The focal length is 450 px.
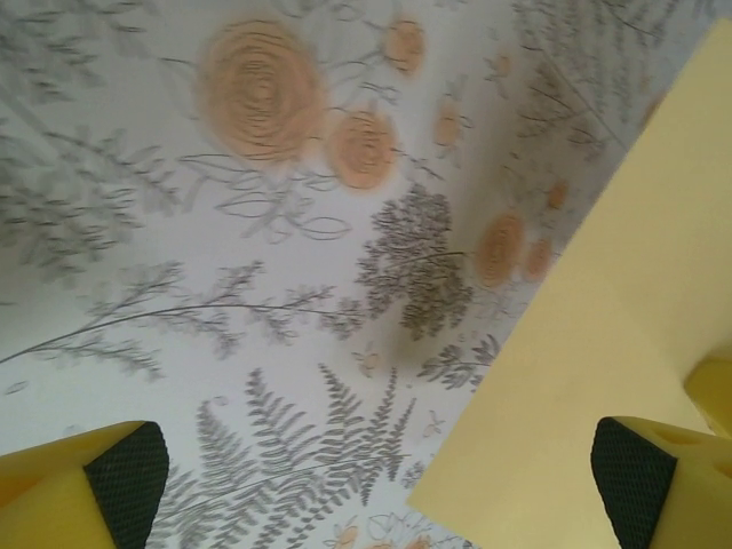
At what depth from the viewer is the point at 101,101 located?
0.351 ft

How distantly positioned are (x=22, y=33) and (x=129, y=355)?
0.083 metres

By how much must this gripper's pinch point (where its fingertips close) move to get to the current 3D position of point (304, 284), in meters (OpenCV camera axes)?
(-0.025, -0.031, 0.068)

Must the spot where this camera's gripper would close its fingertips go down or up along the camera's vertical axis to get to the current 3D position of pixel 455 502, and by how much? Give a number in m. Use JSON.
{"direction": "down", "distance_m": 0.049}

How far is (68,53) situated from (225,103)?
38 mm

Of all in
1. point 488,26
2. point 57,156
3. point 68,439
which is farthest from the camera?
point 488,26

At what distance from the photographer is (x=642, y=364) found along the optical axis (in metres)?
0.159

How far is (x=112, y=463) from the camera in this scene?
0.077 m

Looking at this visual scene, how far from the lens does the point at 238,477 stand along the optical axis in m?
0.169

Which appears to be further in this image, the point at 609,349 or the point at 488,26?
the point at 488,26

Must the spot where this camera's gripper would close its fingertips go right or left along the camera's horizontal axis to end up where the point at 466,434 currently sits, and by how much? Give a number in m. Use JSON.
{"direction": "right", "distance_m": 0.033}

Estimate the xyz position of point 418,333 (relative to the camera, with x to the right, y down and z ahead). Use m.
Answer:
(0.023, 0.028, 0.211)

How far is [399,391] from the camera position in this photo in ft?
0.711

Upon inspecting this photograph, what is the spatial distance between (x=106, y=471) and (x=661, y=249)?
0.169 metres

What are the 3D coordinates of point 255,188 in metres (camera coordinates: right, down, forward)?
(-0.036, -0.027, 0.139)

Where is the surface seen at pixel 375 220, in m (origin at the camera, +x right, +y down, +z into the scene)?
(0.002, -0.021, 0.174)

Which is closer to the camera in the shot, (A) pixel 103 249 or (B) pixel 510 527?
(A) pixel 103 249

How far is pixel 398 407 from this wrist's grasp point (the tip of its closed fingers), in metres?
0.131

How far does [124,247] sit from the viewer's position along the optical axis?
4.73 inches

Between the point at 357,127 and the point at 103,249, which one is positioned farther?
the point at 357,127

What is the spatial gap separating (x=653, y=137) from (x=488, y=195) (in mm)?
81

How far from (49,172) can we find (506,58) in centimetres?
17.5

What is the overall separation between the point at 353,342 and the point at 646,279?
0.111 m

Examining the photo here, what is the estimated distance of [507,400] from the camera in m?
0.157

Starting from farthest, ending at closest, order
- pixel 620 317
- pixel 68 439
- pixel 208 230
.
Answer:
pixel 620 317
pixel 208 230
pixel 68 439

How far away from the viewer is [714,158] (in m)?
0.144

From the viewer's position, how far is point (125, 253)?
0.121 metres
